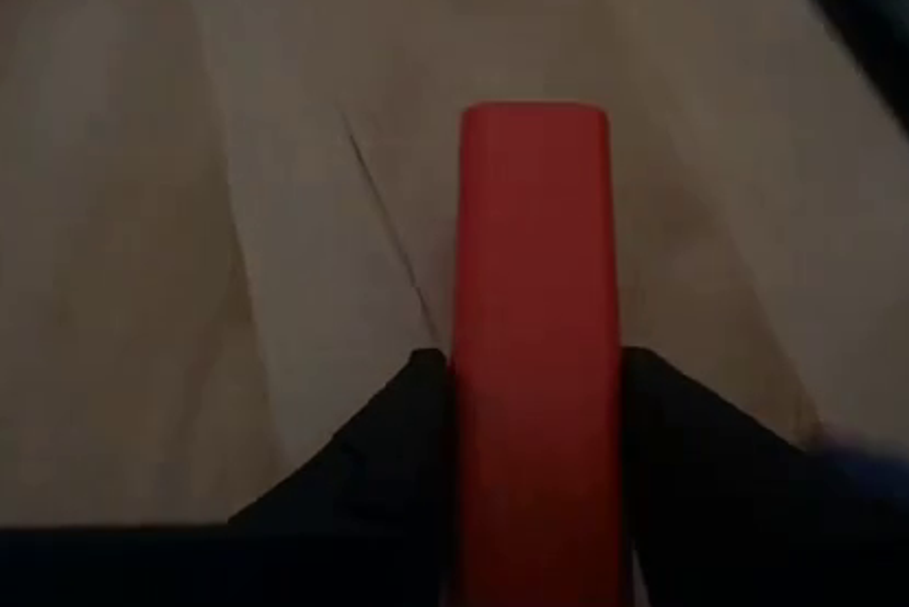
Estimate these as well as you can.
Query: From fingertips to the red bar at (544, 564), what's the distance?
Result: 28 millimetres, roughly.
